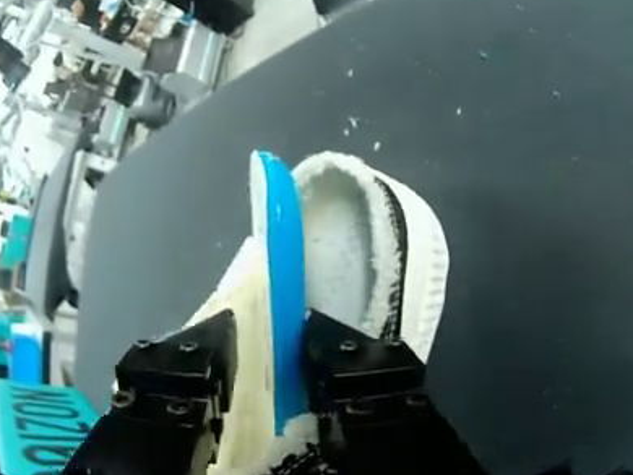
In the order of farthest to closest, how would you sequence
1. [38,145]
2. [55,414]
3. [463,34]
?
[38,145]
[55,414]
[463,34]

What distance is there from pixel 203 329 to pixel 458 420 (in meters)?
0.12

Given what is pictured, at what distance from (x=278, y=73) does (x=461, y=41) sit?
15.5cm

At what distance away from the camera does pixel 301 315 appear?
10.6cm

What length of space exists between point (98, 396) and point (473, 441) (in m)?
0.47

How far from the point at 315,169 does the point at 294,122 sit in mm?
104

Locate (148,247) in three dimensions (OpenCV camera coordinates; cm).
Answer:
(-18.1, 1.4, 34.3)

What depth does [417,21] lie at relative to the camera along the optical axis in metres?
0.18

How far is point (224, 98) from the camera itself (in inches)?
12.00

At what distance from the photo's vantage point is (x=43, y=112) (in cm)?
255.8

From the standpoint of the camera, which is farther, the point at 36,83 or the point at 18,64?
the point at 36,83

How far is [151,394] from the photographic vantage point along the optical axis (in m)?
0.07

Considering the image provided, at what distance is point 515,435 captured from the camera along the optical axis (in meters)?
0.11

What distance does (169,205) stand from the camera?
32.9 centimetres

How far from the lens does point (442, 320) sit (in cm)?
14.4

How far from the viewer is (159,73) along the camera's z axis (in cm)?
161.0

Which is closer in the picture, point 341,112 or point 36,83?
point 341,112

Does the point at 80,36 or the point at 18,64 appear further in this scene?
the point at 80,36

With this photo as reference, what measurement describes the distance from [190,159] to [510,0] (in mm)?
309

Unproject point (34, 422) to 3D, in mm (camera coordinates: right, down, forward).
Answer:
(-325, 247, 267)

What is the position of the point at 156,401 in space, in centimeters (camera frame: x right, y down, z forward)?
(-3.7, 4.2, 7.1)

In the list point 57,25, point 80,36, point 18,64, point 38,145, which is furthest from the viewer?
point 38,145

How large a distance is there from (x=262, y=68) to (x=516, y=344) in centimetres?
28.1
